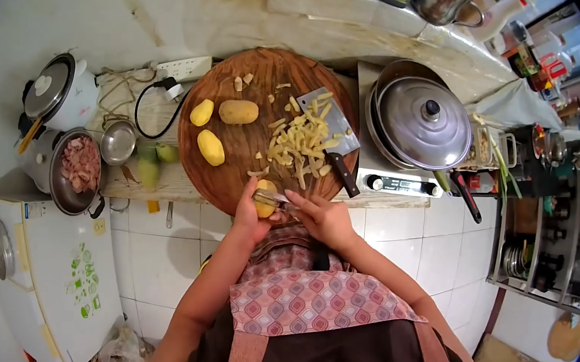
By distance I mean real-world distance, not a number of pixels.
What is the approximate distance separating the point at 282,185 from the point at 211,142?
0.647ft

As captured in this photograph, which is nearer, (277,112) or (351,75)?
(277,112)

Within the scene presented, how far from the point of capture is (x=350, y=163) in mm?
584

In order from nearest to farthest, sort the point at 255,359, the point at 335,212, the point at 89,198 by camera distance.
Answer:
the point at 255,359, the point at 335,212, the point at 89,198

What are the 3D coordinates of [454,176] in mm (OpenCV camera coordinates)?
(460, -14, 527)

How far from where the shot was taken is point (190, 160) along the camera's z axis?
53.7 cm

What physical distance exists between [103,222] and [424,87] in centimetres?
161.8

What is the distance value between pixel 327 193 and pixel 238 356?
0.452 meters

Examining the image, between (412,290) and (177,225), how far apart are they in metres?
1.212

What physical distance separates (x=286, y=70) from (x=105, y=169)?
623 mm

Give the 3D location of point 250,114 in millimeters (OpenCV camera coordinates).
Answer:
(-90, -155, 520)

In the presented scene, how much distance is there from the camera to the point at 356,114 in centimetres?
60.2

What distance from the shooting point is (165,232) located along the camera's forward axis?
1.216 meters

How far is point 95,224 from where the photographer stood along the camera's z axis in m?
0.946

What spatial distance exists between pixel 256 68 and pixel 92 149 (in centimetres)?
55.4

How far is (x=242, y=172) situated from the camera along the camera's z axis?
0.550 metres

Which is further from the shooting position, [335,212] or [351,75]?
[351,75]

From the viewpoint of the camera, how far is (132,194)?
1.874 ft

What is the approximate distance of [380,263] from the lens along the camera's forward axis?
15.36 inches

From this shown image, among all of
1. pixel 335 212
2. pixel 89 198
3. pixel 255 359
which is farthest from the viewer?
pixel 89 198

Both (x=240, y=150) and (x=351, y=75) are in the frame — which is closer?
(x=240, y=150)

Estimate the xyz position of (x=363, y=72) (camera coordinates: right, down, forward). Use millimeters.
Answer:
(223, -316, 606)

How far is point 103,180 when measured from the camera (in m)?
0.543
